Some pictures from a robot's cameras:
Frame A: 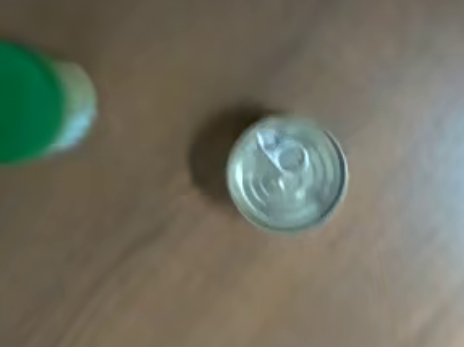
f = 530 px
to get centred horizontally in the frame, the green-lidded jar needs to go right.
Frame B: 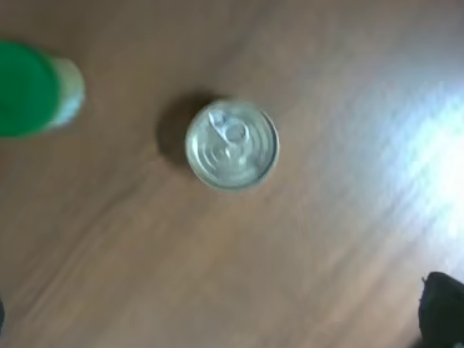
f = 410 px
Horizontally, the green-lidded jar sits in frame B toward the left.
